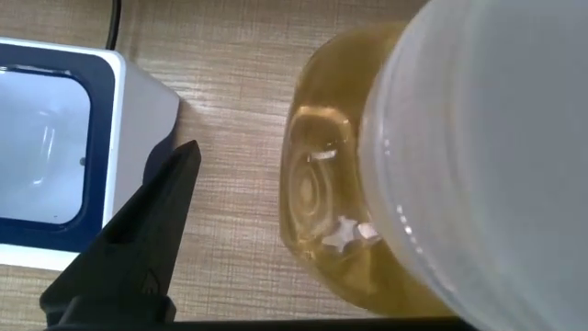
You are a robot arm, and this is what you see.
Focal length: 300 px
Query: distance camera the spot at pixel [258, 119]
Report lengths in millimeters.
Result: 185
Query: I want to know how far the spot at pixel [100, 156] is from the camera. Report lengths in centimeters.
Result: 12.9
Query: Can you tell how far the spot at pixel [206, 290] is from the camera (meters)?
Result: 0.174
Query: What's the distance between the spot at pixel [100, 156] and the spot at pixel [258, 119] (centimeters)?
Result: 8.7
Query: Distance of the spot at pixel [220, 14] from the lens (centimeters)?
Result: 19.2
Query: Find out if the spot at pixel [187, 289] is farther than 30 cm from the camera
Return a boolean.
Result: false
